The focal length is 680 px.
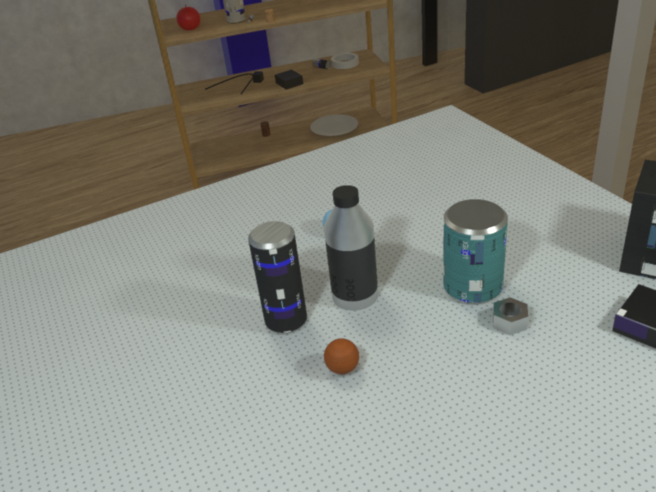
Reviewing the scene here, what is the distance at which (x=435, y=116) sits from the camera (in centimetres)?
127.1

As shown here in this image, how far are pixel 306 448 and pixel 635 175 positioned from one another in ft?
7.949

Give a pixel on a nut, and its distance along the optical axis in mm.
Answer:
(512, 321), 779 mm

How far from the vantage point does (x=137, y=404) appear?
0.759 meters

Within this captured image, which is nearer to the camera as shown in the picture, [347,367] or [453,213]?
[347,367]

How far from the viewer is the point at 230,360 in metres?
0.802

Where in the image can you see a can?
(278, 276)

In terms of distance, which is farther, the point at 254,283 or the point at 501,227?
the point at 254,283

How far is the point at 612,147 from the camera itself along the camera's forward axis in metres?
2.372

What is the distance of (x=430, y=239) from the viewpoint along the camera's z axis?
0.958 m

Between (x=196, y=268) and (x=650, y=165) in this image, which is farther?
(x=196, y=268)

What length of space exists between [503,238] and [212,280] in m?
0.389

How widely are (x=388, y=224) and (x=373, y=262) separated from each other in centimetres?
18.2

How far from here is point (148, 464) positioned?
69.2 cm

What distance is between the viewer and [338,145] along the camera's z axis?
1.215 metres

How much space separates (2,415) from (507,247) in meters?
0.657

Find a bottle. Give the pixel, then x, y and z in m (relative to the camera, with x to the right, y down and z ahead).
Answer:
(351, 252), at (0.027, 0.007, 0.799)

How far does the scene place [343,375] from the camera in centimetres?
76.6

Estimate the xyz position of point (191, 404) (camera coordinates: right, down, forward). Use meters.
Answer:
(-0.150, 0.174, 0.751)

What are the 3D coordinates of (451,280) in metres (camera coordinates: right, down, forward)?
(0.151, 0.043, 0.835)
